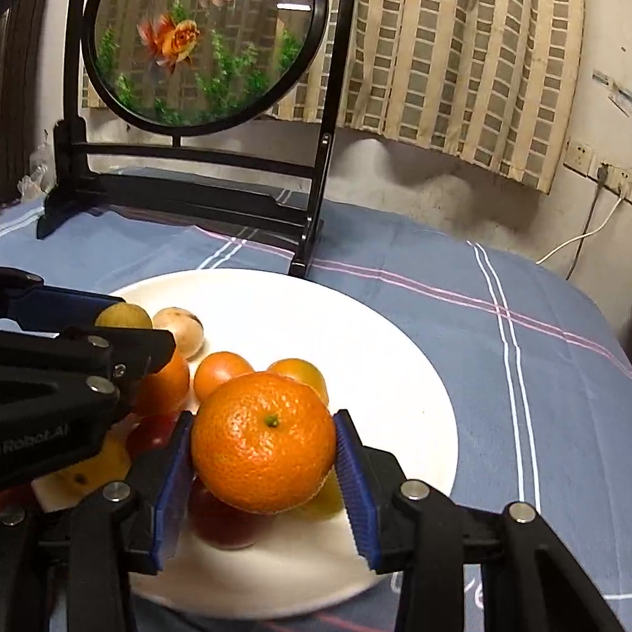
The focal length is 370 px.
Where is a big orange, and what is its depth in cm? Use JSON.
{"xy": [263, 434], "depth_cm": 9.5}
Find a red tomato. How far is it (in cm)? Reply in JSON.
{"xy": [152, 432], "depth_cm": 16.7}
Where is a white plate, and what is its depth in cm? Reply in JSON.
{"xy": [267, 317], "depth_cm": 29.2}
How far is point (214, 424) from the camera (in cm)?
9.9
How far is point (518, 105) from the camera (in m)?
0.604
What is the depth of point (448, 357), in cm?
28.1
